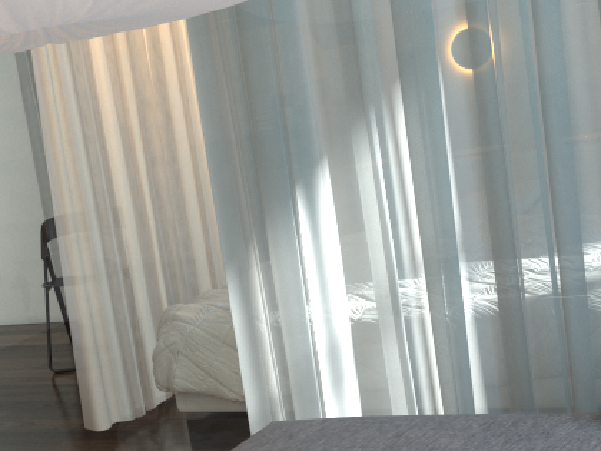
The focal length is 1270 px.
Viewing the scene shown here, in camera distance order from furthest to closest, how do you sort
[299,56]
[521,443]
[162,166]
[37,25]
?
[162,166] → [299,56] → [521,443] → [37,25]

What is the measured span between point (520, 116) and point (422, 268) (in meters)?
0.47

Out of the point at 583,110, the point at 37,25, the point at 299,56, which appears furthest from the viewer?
the point at 299,56

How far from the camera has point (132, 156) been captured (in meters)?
3.68

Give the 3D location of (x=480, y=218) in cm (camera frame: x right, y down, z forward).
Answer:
(45, -2, 328)

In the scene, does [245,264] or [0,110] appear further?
[0,110]

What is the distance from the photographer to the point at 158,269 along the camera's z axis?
3.71m

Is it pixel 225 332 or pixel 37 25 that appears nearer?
pixel 37 25

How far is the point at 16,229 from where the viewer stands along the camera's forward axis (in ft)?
12.8

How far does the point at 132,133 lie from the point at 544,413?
139 centimetres

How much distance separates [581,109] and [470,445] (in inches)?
34.3

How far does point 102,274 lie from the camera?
150 inches

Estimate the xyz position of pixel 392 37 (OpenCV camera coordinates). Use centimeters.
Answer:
(23, -47, 329)

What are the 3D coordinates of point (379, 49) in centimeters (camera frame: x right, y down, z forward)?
(20, -45, 331)

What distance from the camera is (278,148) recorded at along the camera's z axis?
3481mm

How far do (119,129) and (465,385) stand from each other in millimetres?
1232

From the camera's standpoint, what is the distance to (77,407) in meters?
3.93

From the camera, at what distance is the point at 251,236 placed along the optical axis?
3.56 meters

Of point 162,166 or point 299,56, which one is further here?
point 162,166

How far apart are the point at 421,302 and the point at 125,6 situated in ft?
5.10

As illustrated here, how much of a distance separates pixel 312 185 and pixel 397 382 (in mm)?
581

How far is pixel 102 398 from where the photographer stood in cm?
388

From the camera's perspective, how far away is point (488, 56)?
3198 millimetres
